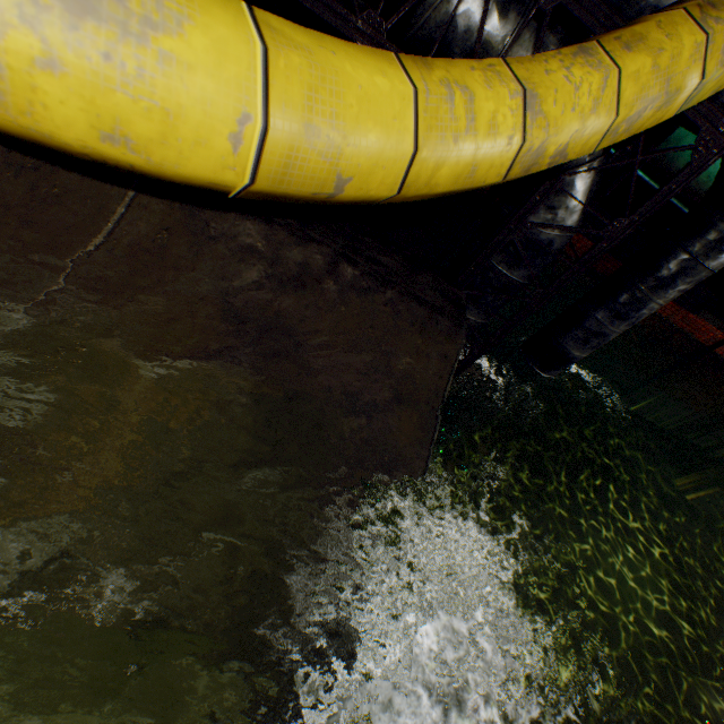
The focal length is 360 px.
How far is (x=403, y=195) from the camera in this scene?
123 centimetres

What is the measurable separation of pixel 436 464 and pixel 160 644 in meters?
8.12

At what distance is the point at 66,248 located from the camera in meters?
1.21

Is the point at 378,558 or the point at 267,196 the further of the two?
the point at 378,558

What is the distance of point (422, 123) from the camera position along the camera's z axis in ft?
3.49

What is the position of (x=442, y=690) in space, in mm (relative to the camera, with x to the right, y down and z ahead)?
(1213, 4929, 5430)

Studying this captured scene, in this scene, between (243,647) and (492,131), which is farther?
(492,131)

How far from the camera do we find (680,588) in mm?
10070

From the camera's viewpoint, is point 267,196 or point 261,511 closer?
point 267,196

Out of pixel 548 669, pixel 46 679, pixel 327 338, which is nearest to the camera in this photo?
pixel 46 679

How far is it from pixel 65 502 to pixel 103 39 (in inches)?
40.8

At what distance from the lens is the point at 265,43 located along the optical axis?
802 millimetres

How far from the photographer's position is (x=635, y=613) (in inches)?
352

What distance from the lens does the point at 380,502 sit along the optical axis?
52.8 inches

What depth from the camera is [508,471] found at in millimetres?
9727

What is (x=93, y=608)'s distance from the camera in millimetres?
925

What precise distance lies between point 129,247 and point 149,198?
8.0 inches

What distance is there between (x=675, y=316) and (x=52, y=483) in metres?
13.3

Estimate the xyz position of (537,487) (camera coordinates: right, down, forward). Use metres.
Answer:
(4.71, 3.35, 9.70)

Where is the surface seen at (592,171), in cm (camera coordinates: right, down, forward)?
(148, -123, 233)

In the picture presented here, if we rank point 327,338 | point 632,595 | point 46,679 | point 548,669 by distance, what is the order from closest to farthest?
point 46,679 → point 327,338 → point 548,669 → point 632,595

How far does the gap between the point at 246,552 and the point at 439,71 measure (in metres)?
1.56

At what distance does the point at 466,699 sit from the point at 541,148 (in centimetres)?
731
